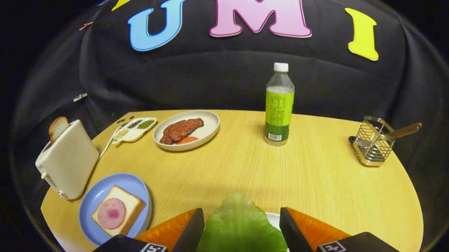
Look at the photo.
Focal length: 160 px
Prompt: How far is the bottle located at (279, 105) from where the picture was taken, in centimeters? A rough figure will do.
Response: ~30cm.

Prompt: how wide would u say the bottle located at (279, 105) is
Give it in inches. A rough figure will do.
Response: ~2in.

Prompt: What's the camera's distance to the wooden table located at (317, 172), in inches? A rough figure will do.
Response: ~12in.

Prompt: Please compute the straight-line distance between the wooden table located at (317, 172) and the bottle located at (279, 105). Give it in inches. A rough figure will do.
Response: ~7in.

